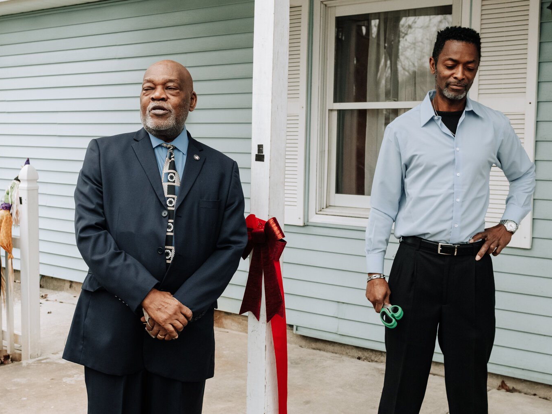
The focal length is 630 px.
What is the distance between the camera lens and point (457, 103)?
2518mm

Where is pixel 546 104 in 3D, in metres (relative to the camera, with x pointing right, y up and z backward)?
(1.63, 0.62, -3.82)

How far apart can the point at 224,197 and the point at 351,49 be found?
9.11 ft

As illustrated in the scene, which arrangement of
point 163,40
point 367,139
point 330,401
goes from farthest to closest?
point 163,40 > point 367,139 > point 330,401

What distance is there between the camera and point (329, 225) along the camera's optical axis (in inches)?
185

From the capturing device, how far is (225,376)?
4.22 metres

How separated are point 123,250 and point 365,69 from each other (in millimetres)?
3017

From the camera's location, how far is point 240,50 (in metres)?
5.16

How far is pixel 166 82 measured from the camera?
2221 millimetres

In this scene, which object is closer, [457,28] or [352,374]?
[457,28]

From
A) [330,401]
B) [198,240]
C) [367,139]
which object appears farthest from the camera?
[367,139]

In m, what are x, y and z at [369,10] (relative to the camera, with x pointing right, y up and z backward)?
(0.67, 1.41, -4.52)

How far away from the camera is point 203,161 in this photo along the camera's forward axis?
2.30 m

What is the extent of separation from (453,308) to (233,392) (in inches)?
76.2

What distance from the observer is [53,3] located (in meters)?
6.44

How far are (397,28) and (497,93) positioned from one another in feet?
3.12

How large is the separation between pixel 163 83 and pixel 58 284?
507 centimetres

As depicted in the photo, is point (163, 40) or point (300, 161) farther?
point (163, 40)

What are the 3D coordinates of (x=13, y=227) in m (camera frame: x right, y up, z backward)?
(-2.05, -0.16, -4.88)

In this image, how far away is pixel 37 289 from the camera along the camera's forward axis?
4.41 metres

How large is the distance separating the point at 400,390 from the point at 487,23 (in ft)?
8.31

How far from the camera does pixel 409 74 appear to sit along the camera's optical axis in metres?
4.50

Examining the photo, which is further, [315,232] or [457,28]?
[315,232]
